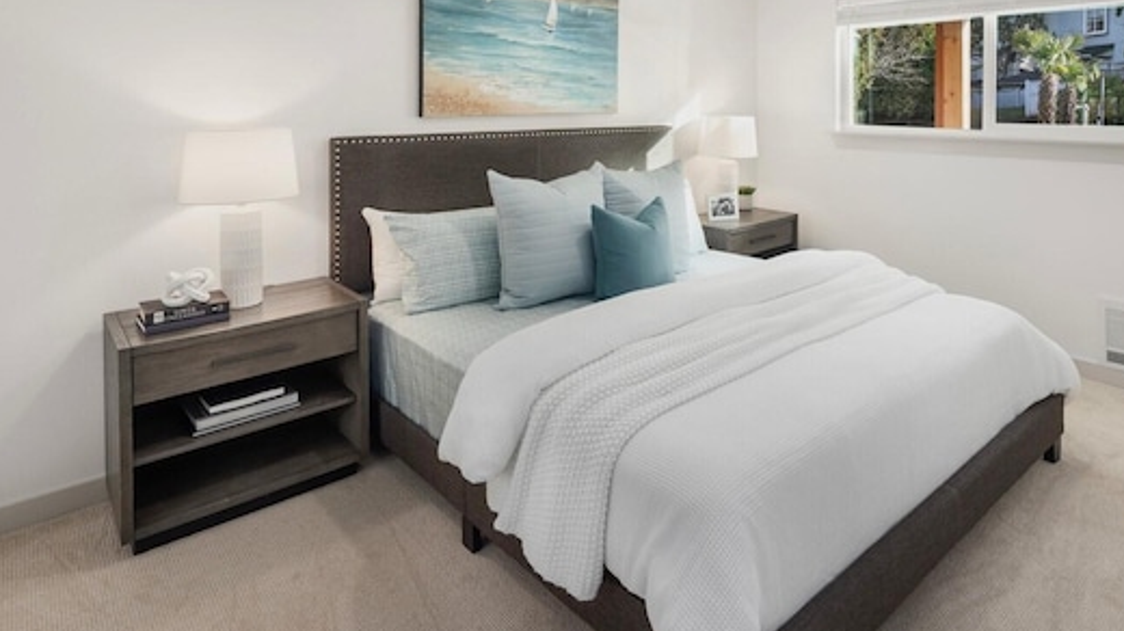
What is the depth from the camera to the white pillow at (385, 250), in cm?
304.9
